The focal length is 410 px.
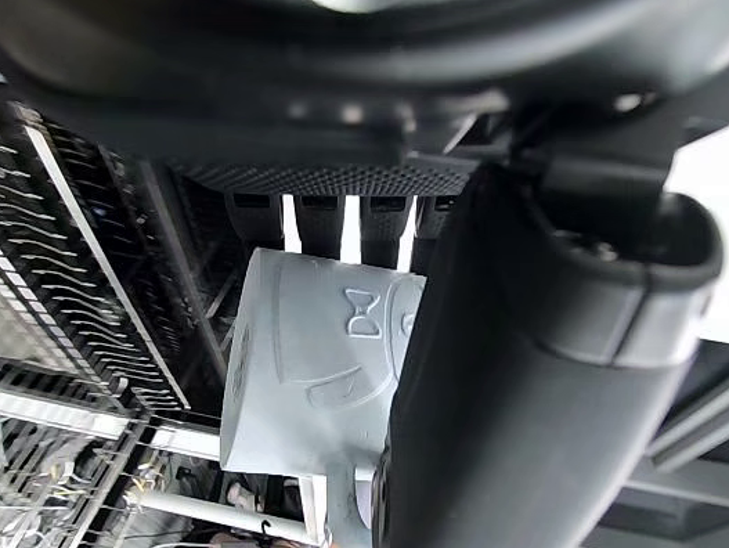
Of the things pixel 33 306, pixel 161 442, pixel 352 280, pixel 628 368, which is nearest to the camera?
pixel 628 368

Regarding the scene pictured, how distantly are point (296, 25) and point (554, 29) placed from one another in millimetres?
25

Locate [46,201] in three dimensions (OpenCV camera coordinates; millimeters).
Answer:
(-280, -63, 363)

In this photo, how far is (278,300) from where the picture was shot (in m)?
0.112

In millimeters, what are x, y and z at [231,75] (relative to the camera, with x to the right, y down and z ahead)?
(-14, -21, 45)

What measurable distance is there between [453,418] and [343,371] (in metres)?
0.060

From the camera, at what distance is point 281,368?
4.14 inches

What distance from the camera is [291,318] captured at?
0.362ft

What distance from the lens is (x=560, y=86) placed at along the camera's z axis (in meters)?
0.047

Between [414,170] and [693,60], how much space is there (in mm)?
41

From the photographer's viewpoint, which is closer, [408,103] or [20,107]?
[408,103]

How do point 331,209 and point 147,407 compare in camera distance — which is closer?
point 331,209

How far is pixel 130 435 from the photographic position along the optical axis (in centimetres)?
59.4

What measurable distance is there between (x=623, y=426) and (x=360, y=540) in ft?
0.251

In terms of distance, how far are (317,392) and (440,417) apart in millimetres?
59

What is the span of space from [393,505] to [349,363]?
47mm

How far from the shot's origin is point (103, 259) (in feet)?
1.327

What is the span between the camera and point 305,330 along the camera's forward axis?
110mm

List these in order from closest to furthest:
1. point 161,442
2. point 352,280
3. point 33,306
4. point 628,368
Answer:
1. point 628,368
2. point 352,280
3. point 33,306
4. point 161,442

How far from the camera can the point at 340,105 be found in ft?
0.157

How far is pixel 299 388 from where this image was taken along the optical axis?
10.5cm

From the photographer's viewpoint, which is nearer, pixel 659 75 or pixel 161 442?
pixel 659 75

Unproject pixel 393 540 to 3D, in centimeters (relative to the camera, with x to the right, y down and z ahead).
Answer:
(0.5, 4.5, 6.5)
